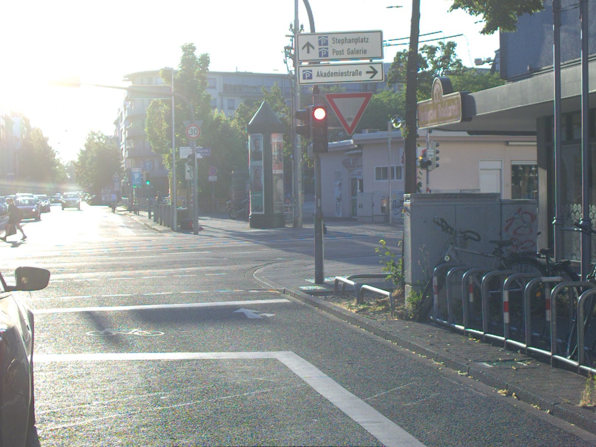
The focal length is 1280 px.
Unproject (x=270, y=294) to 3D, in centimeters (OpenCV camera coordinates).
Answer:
(-45, 115, 2074)

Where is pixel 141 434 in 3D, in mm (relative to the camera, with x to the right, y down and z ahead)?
(-1029, 1383, 8385)

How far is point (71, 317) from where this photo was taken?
16312 millimetres

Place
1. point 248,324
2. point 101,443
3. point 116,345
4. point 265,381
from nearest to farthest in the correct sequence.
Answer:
point 101,443
point 265,381
point 116,345
point 248,324

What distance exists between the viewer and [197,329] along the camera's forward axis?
15089 mm

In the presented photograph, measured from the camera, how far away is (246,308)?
59.0ft

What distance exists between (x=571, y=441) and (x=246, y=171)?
6614 centimetres

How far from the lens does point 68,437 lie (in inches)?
322

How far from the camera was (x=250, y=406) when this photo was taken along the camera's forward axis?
9.53 meters

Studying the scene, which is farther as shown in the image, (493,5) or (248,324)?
(493,5)

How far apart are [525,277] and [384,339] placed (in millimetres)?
2113

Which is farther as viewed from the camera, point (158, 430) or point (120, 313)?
point (120, 313)

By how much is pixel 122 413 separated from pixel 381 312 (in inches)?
302

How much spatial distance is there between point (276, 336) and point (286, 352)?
1525 millimetres

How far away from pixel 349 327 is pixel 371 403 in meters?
5.70

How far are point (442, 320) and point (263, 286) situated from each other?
8136 millimetres

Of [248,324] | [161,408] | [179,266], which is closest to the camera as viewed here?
[161,408]

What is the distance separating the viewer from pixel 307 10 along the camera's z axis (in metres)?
52.0

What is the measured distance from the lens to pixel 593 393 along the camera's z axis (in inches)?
376

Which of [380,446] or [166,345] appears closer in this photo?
[380,446]

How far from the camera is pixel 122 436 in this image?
833 centimetres

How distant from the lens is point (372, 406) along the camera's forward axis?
31.3ft

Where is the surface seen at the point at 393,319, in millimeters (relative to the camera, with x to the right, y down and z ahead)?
(1188, 1185, 15880)
